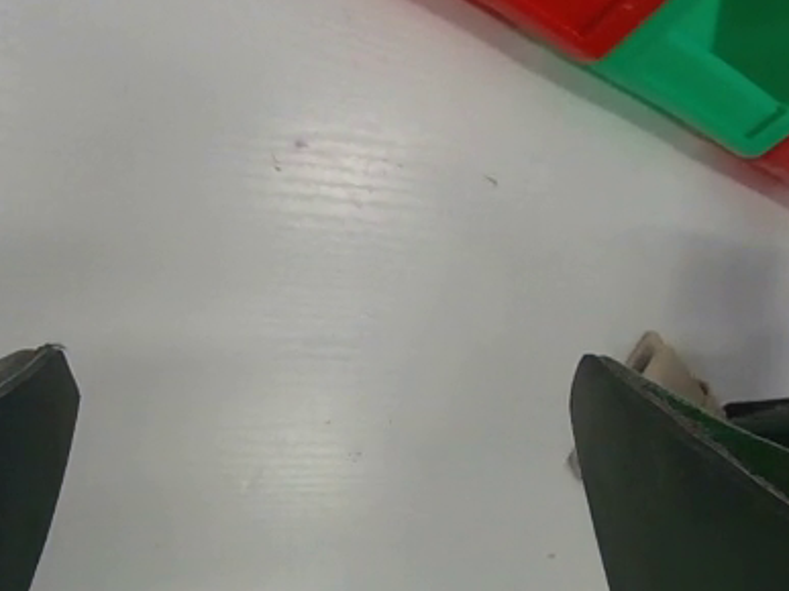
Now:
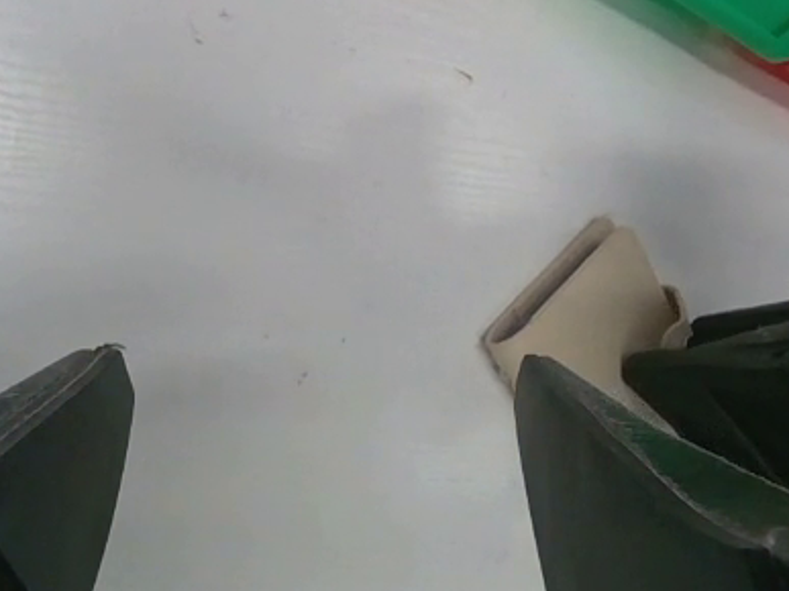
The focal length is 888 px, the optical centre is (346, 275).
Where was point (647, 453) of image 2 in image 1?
on the gripper
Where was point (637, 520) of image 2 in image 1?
on the gripper
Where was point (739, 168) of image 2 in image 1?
[709, 243]
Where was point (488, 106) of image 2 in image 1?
[511, 205]
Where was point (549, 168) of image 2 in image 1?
[558, 255]
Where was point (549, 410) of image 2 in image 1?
on the gripper
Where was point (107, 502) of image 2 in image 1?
on the gripper
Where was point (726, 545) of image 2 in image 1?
on the gripper
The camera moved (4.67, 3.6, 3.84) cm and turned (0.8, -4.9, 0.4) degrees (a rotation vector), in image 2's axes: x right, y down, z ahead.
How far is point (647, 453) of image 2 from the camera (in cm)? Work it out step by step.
In image 1: it moves with the camera, so can't triangulate
Depth by eye ~ 9.7 cm
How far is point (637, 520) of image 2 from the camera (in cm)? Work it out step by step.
In image 1: it moves with the camera, so can't triangulate
Depth by eye ~ 8.7 cm
